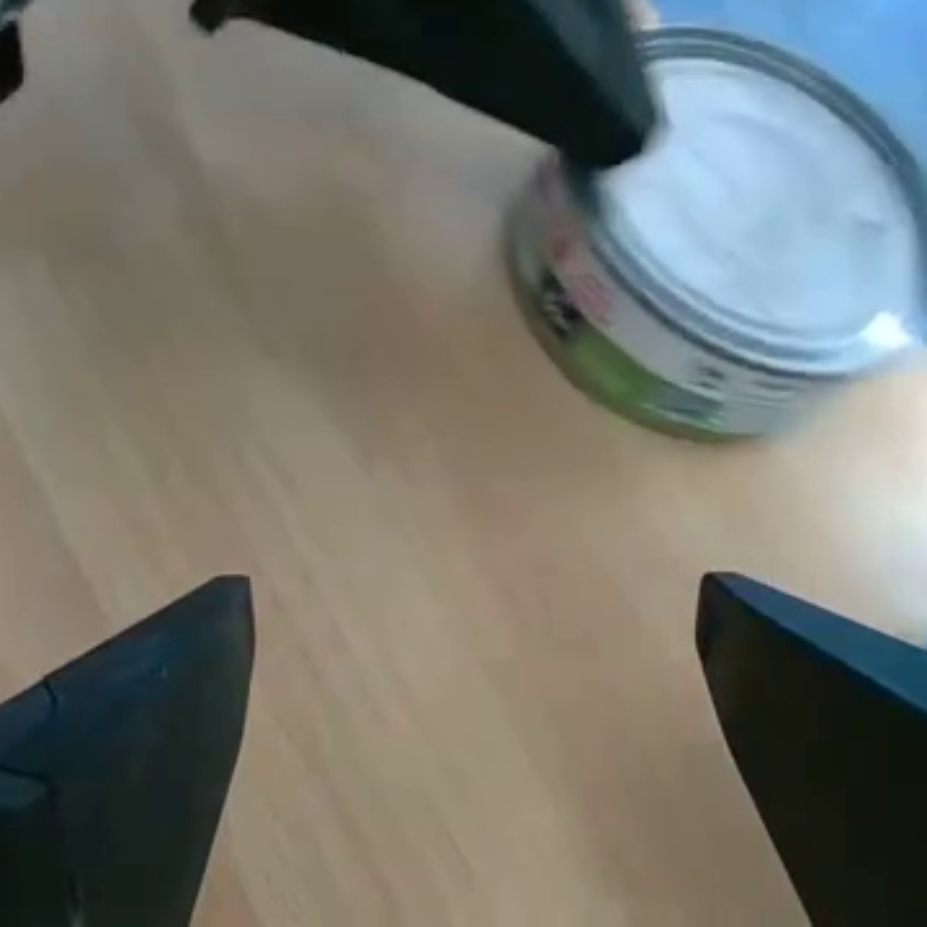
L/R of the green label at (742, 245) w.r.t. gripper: right
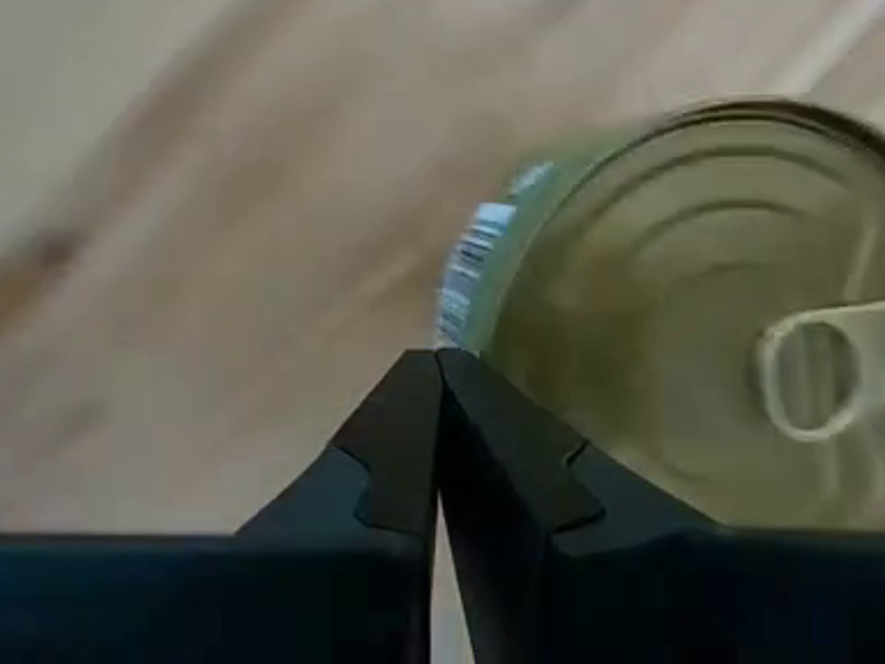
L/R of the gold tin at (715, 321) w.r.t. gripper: right
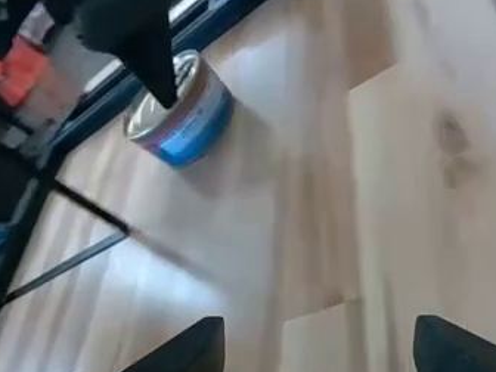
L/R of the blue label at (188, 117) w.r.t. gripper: left
